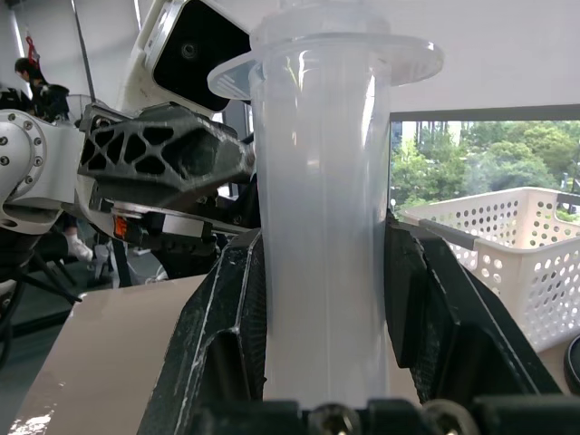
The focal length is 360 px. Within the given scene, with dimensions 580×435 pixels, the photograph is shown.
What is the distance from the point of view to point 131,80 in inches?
6.19

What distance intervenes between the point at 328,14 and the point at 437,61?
1.14 inches

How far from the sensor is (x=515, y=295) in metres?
0.319

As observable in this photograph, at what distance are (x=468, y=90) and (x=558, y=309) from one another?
1.406 ft

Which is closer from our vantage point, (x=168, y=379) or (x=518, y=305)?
(x=168, y=379)

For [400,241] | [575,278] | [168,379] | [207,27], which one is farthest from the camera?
[575,278]

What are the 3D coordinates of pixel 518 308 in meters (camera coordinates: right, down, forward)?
(0.213, 0.084, 0.321)

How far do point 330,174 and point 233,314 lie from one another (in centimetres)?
3.8

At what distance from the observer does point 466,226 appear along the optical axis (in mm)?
462

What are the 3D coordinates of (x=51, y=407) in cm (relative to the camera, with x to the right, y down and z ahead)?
(-22.0, 18.0, 33.2)

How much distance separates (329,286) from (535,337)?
346 millimetres

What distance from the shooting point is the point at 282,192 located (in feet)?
0.279

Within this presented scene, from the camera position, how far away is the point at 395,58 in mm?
84

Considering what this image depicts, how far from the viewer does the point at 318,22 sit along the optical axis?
0.078m

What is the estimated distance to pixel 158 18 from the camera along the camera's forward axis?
0.489ft

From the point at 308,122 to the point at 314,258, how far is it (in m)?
0.031

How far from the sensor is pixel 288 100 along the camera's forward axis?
8.1cm

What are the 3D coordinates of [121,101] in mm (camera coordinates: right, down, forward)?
(-79, -55, 171)

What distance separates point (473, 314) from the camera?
0.060 metres

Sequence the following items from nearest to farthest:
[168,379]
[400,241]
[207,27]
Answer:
[168,379] < [400,241] < [207,27]

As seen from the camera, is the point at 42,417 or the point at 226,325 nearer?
the point at 226,325

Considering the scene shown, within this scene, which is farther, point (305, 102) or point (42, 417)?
point (42, 417)

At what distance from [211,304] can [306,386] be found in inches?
1.66
